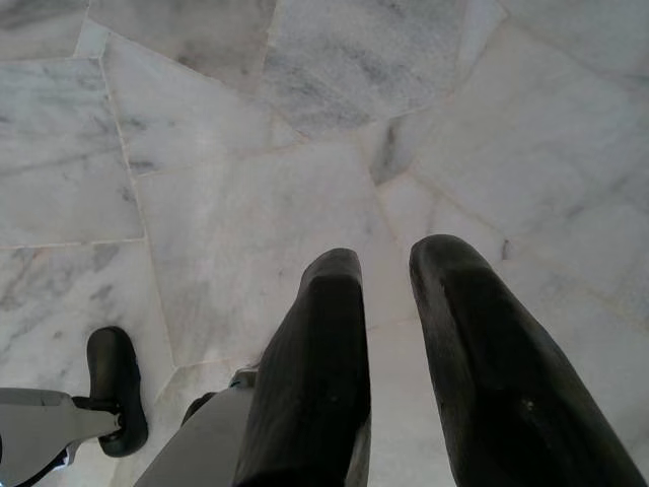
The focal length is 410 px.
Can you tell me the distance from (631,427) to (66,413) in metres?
0.803

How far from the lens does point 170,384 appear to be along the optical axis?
0.639m

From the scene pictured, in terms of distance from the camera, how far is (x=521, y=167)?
65.3 cm

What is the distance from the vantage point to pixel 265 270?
2.137 feet

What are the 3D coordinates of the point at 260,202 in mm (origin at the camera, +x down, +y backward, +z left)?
(-54, -655, 100)

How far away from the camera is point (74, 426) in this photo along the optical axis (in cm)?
48.9

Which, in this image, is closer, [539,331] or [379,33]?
[539,331]

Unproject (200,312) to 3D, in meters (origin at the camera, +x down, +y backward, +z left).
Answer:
(0.121, -0.646, 0.193)

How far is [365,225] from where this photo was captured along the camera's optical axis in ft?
2.141

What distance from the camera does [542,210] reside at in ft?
2.135

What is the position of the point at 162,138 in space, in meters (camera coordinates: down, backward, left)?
(-0.157, -0.658, 0.257)

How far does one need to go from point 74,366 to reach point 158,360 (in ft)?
0.436

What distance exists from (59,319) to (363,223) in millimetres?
505

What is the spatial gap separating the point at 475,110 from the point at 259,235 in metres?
0.402

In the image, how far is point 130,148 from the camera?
25.89 inches

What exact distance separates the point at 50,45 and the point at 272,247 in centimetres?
48.7

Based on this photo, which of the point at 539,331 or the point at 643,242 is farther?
the point at 643,242

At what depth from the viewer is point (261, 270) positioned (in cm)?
65.1

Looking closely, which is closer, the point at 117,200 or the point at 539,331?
the point at 539,331

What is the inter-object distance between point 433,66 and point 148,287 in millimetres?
578

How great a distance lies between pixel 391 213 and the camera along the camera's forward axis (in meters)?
0.653
